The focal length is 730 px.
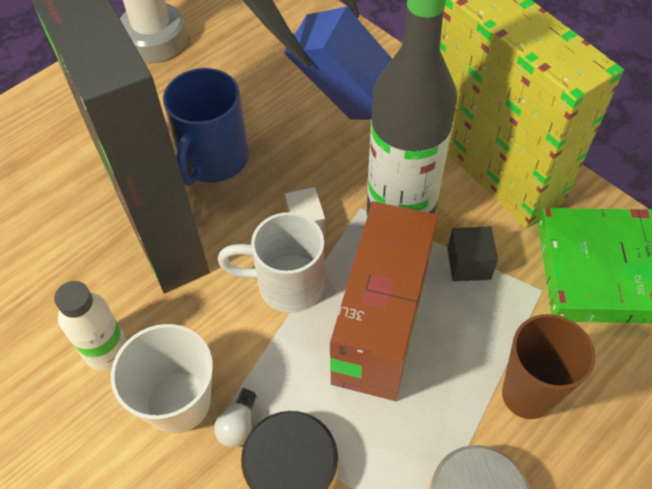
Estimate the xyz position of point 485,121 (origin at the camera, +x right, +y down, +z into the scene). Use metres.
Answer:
(0.166, -0.128, 0.763)

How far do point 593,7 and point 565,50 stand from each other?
4.807 feet

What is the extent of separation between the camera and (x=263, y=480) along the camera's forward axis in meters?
0.626

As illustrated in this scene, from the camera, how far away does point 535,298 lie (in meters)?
0.756

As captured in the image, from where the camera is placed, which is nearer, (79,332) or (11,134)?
(79,332)

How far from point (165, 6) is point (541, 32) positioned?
0.479 metres

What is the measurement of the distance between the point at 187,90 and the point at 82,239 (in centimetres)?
20.2

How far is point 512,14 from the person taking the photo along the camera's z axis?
0.693 m

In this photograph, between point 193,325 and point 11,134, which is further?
point 11,134

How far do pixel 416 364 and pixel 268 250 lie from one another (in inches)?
7.43

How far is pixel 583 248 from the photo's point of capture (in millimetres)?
753

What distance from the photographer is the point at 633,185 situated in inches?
64.79

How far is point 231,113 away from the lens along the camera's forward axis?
773 millimetres

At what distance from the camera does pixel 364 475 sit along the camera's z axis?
662 millimetres

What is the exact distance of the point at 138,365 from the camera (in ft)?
2.213

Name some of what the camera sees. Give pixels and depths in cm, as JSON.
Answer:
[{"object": "bottle", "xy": [89, 324], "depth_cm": 65.2}, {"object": "box", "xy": [381, 301], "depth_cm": 64.7}, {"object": "cup", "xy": [548, 362], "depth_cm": 68.2}, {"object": "block", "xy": [341, 59], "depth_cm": 73.2}]

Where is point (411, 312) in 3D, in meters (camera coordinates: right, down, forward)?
(0.075, 0.059, 0.641)

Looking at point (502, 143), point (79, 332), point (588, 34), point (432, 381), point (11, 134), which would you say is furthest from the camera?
point (588, 34)
